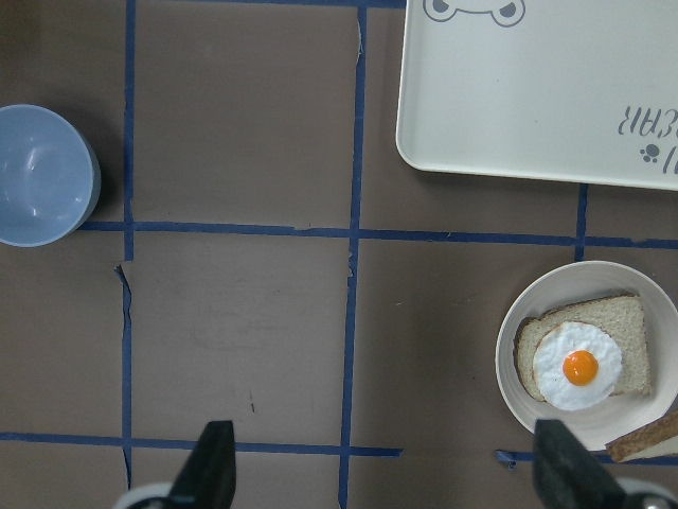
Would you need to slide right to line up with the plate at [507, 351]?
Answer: yes
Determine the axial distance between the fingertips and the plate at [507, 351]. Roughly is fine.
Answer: Depth-wise, along the approach, the plate at [507, 351] lies in front of the fingers by 35 centimetres.
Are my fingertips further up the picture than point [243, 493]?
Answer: Yes.
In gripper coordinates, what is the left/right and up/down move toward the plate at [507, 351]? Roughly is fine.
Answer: The alignment correction needed for the plate at [507, 351] in the tool frame is 16 centimetres right and 8 centimetres down.
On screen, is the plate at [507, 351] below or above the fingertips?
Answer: The plate at [507, 351] appears above the fingertips in the 2D image.
